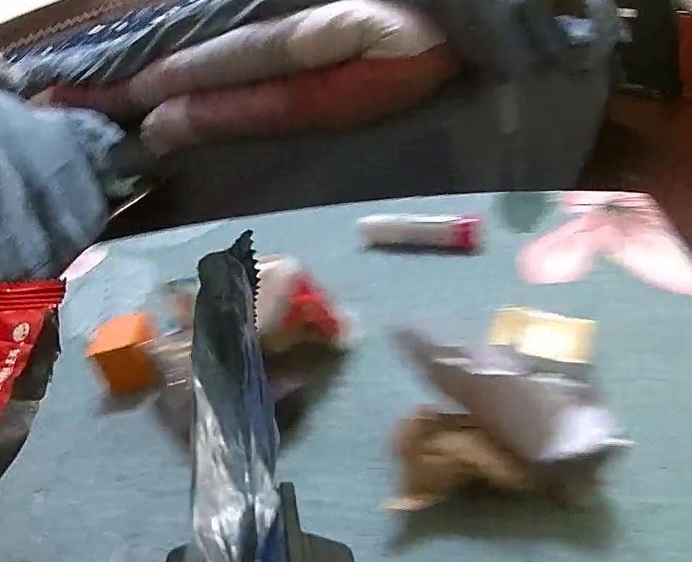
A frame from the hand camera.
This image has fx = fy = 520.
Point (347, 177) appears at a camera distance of 0.71 m.
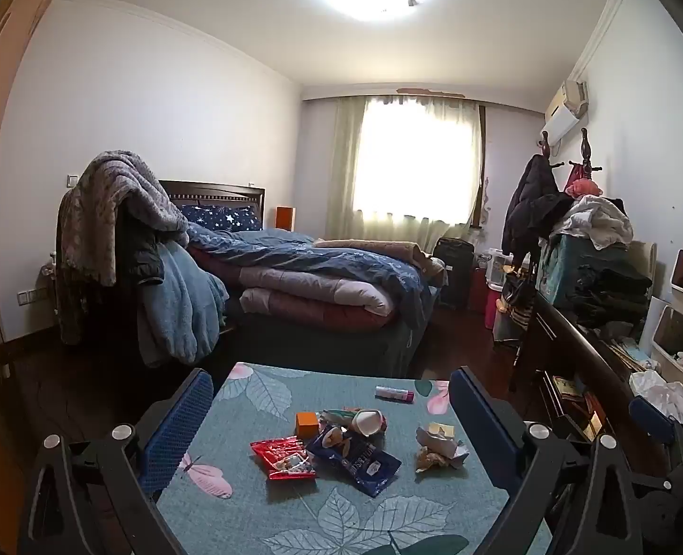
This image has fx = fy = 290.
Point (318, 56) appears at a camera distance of 2.49 m.
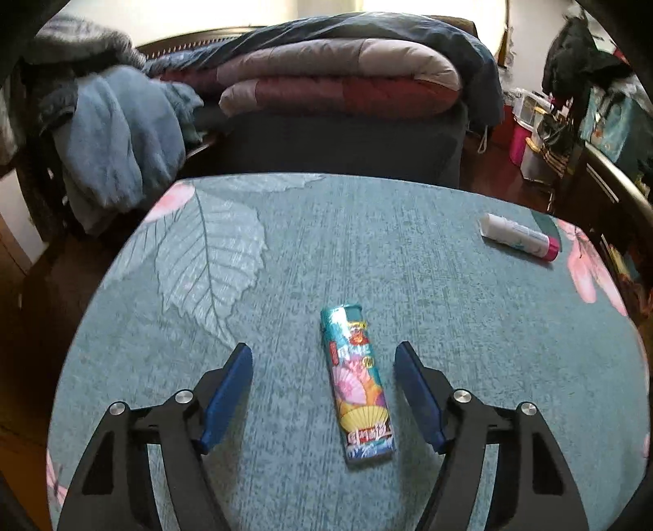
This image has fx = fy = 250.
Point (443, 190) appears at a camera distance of 0.23 m.
